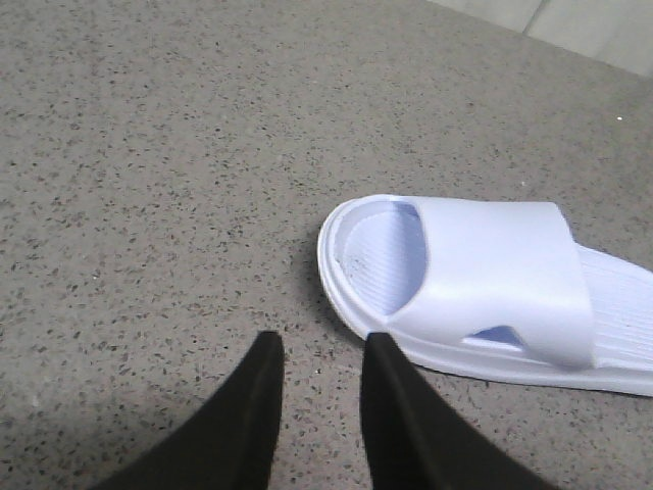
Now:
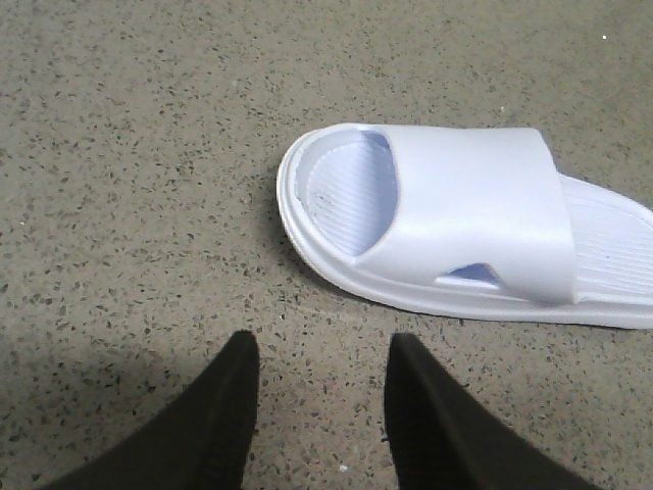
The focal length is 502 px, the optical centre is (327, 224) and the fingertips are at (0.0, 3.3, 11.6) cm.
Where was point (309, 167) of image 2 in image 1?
[346, 233]
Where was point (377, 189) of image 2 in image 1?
[407, 254]
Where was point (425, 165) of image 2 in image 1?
[452, 233]
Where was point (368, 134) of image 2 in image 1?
[399, 204]
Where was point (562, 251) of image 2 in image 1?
[581, 317]
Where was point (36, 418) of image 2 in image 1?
[98, 454]
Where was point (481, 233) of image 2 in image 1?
[504, 297]
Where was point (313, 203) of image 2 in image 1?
[350, 265]
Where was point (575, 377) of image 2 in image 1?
[600, 443]
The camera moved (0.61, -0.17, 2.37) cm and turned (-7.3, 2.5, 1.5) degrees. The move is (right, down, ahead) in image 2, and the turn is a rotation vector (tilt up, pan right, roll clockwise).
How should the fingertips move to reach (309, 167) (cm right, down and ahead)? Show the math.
In image 1: (346, 233)
Lens distortion: small
With the camera's turn undone = (346, 233) rotated by (7.3, -2.5, -1.5) degrees = (323, 169)
Shift in x = 323 − 309 = 14 px
Pixels from centre = 323 − 327 = -4 px
Depth = (focal length × move right − pixels from centre × move ahead) / shift = (502 × 0.61 − (-4) × 2.37) / 14 = (306.22 − (-9.48)) / 14 = 315.7 / 14 = 22.6 cm
Right of the camera = (x − centre x) × depth / focal length = (309 − 327) × 22.6 / 502 = -0.8 cm
Down from the camera = (y − centre y) × depth / focal length = (167 − 224) × 22.6 / 502 = -2.6 cm
From the fingertips = (right, down, depth) − fingertips = (-0.8, -2.6, 22.6) − (0.0, 3.3, 11.6) = (-0.8, -5.9, 11.0) cm
Would closing now pinch that exact spot? no
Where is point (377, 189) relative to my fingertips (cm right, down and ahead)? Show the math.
In image 1: (407, 254)
Lens distortion: small
With the camera's turn undone = (407, 254) rotated by (7.3, -2.5, -1.5) degrees = (385, 188)
Shift in x = 385 − 377 = 8 px, too small to triangulate
Estimated depth ≈ 23.3 cm
Right of the camera = (x − centre x) × depth / focal length = (377 − 327) × 23.3 / 502 = 2.3 cm
Down from the camera = (y − centre y) × depth / focal length = (189 − 224) × 23.3 / 502 = -1.6 cm
From the fingertips = (right, down, depth) − fingertips = (2.3, -1.6, 23.3) − (0.0, 3.3, 11.6) = (2.3, -4.9, 11.7) cm
Would closing now pinch that exact spot? no
